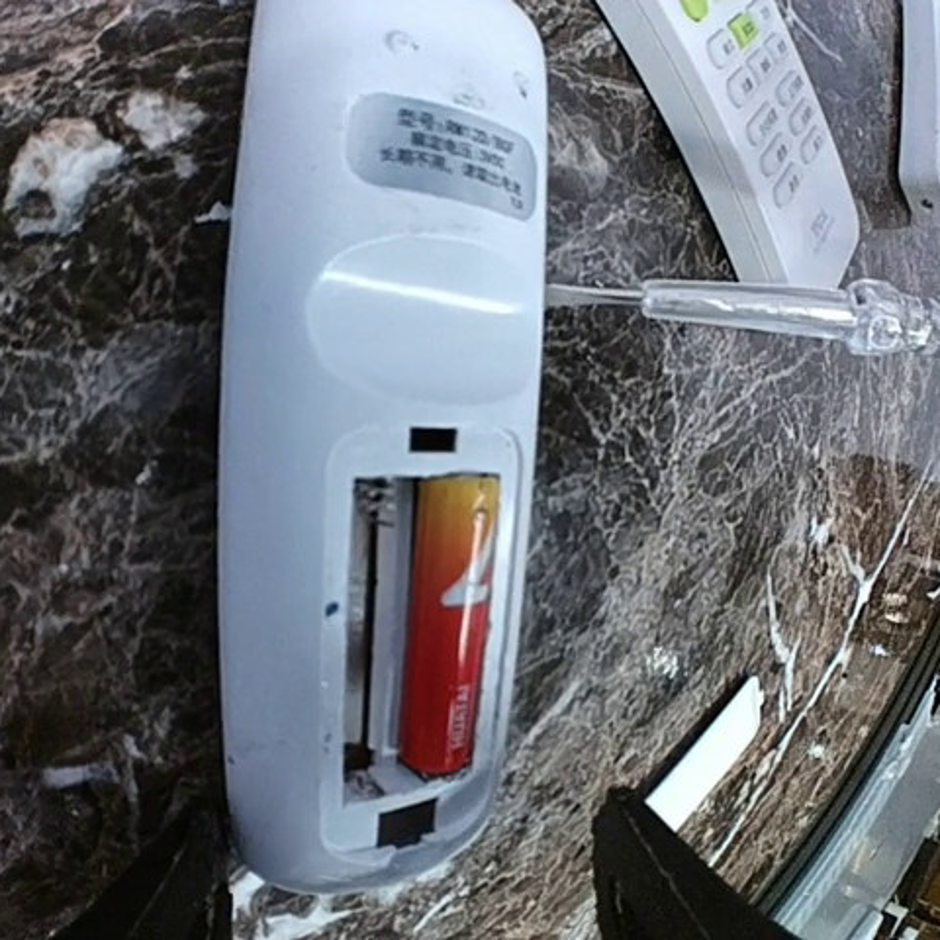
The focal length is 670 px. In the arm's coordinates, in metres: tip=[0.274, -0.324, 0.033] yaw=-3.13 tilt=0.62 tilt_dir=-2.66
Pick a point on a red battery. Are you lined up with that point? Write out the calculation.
Red battery: pixel (457, 508)
Where the gripper would land if lowered vertically: (414, 828)
Gap right in the image ≈ 0.005 m
Gap up in the image ≈ 0.050 m
Image right, in the arm's axes = (cos(yaw), sin(yaw)) = (cos(-3.13), sin(-3.13)) = (-1.000, -0.012)
Image up, in the arm's axes = (-sin(yaw), cos(yaw)) = (0.012, -1.000)
Move = gap right · image right + gap up · image up = 0.005 · (-1.000, -0.012) + 0.050 · (0.012, -1.000) = (-0.004, -0.050) m
New position = tip + move = (0.274, -0.324) + (-0.004, -0.050) = (0.270, -0.374) m
Length of the move = √((-0.004)² + (-0.050)²) = 0.050 m
Lined up (within 0.02 m)? 0.050 ≥ 0.02, so no
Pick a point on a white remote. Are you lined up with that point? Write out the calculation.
White remote: pixel (721, 69)
Where the gripper would land if lowered vertically: (414, 828)
Gap right in the image ≈ 0.077 m
Gap up in the image ≈ 0.132 m
Image right, in the arm's axes = (cos(yaw), sin(yaw)) = (cos(-3.13), sin(-3.13)) = (-1.000, -0.012)
Image up, in the arm's axes = (-sin(yaw), cos(yaw)) = (0.012, -1.000)
Move = gap right · image right + gap up · image up = 0.077 · (-1.000, -0.012) + 0.132 · (0.012, -1.000) = (-0.075, -0.133) m
New position = tip + move = (0.274, -0.324) + (-0.075, -0.133) = (0.199, -0.457) m
Length of the move = √((-0.075)² + (-0.133)²) = 0.153 m
Lined up (within 0.02 m)? 0.153 ≥ 0.02, so no
